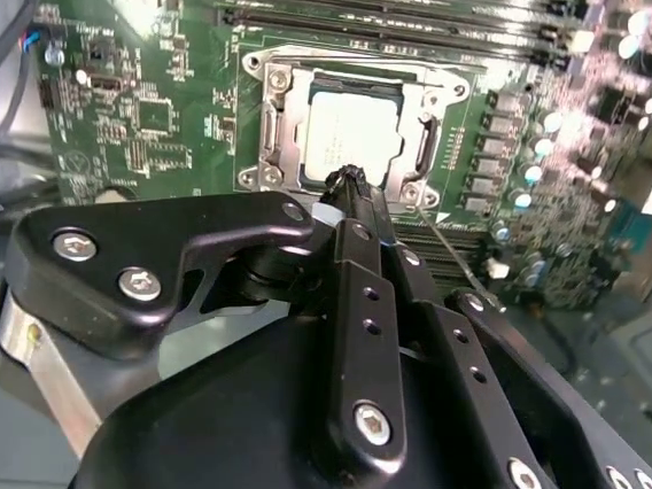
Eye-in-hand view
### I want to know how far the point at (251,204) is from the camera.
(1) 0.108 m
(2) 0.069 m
(1)

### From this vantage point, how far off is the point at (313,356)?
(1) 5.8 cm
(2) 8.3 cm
(2)

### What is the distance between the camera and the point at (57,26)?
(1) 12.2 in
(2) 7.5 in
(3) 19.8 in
(2)

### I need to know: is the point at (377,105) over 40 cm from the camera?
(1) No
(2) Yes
(1)

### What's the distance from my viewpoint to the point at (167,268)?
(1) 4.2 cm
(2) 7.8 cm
(2)

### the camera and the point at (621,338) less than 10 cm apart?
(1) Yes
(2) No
(2)

